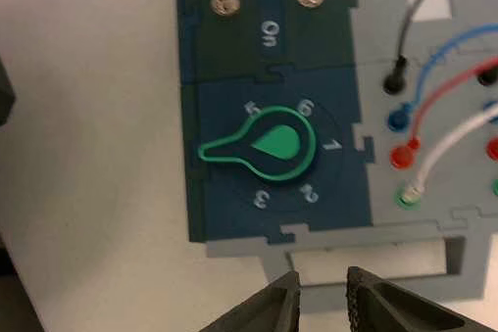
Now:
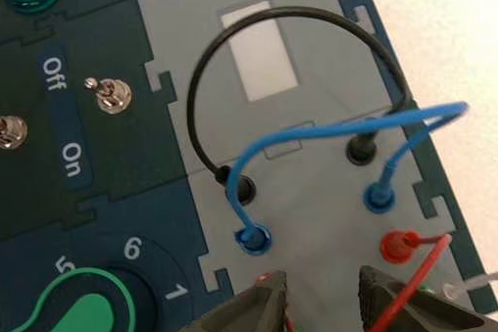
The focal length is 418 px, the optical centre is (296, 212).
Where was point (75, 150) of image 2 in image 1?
[274, 27]
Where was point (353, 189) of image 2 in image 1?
[476, 102]
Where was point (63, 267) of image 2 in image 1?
[252, 110]
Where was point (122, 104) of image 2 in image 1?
[315, 1]
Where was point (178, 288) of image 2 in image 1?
[334, 143]
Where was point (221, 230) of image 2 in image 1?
[373, 108]
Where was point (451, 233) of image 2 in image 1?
out of view
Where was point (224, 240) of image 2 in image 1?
[374, 116]
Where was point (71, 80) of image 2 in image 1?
out of view
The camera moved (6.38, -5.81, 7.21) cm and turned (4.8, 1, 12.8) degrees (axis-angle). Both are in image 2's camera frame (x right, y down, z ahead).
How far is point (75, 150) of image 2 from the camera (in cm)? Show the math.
In image 1: (274, 27)
Lens distortion: small
Corrected for the turn = (274, 27) rotated by (-4.8, -1, -12.8) degrees = (232, 77)
Parallax in x = 232 - 75 = 157 px
Pixels from centre = 232 - 296 = -64 px
Depth = (focal length * move right - pixels from centre * move ahead) / parallax = (418 * 6.38 - (-64) * 7.21) / 157 = (2666.84 - (-461.44)) / 157 = 3128.28 / 157 = 19.9 cm
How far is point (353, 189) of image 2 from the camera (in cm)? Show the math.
In image 1: (476, 102)
Lens distortion: small
Corrected for the turn = (476, 102) rotated by (-4.8, -1, -12.8) degrees = (440, 104)
Parallax in x = 440 - 353 = 87 px
Pixels from centre = 440 - 296 = 144 px
Depth = (focal length * move right - pixels from centre * move ahead) / parallax = (418 * 6.38 - 144 * 7.21) / 87 = (2666.84 - 1038.24) / 87 = 1628.6 / 87 = 18.7 cm
